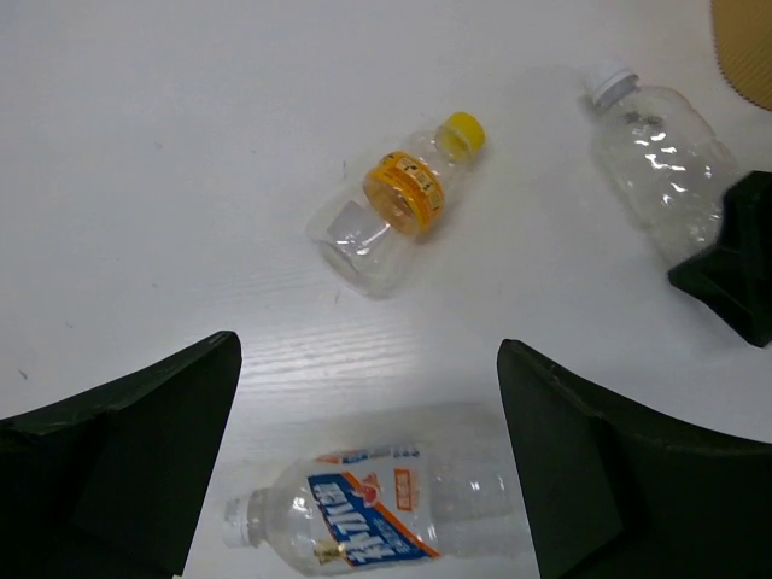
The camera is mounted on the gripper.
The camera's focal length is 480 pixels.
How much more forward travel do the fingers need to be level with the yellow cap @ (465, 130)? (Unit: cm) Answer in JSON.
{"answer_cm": 22.1}
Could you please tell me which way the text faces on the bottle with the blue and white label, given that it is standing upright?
That bottle is actually lying on its side, not standing upright.
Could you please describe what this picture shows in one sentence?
Three clear plastic bottles lie on a pale surface, with dark gripper fingers reaching in from the bottom and a dark angular object and part of a brown item at the right.
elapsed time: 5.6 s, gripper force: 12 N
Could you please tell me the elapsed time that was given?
5.6 s
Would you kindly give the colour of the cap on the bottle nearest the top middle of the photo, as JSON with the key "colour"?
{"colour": "yellow"}
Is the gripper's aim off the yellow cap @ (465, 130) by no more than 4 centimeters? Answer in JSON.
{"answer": false}
